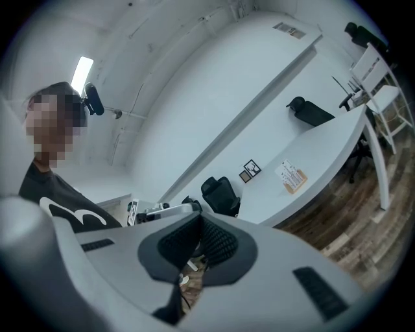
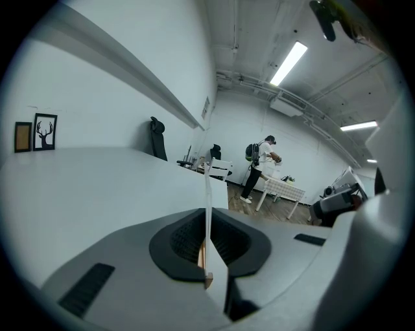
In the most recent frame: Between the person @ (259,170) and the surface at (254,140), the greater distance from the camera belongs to the surface at (254,140).
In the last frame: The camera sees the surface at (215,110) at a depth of 2.71 meters.
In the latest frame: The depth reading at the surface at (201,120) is 2.20 meters.
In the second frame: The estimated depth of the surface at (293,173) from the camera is 2.55 meters.
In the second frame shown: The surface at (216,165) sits 1.24 meters from the camera.
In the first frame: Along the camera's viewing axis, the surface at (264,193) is 0.57 meters out.
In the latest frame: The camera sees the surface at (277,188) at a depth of 1.58 meters.
